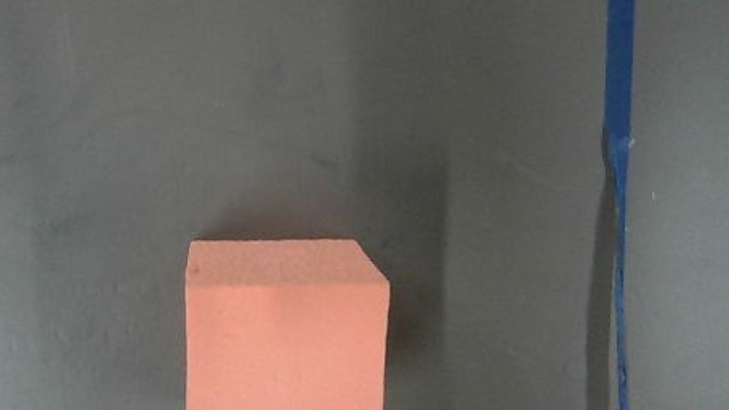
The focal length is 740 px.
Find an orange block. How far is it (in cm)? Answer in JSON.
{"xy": [285, 324], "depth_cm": 20.9}
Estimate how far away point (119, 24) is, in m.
0.25
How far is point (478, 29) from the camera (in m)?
0.26
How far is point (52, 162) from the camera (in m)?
0.25
